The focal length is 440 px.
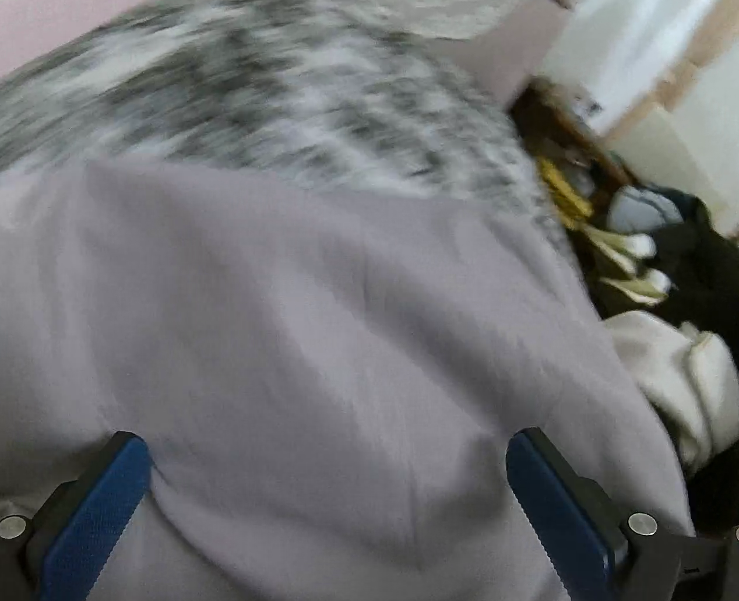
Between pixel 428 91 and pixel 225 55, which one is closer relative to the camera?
pixel 225 55

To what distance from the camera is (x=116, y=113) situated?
22.7 centimetres

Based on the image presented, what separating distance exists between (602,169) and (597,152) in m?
0.092

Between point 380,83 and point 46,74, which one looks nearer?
point 46,74

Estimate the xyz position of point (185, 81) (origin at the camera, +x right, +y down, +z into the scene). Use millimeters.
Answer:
(-140, -171, 285)

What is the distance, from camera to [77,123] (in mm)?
204

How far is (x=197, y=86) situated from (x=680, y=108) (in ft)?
7.282

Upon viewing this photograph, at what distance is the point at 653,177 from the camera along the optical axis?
181.4 centimetres

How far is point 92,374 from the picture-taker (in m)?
0.123

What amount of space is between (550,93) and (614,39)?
45.0cm

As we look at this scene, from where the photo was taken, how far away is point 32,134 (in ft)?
0.592

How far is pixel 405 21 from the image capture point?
95.3 cm

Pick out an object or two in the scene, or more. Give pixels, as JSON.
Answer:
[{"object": "lilac garment", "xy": [303, 348]}]

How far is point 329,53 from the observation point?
47.7 cm

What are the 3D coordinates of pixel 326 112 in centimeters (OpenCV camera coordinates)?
(-3.8, -17.3, 37.3)

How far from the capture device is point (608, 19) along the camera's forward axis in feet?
4.600

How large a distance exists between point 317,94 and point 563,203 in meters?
1.514

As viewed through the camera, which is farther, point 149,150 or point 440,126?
point 440,126
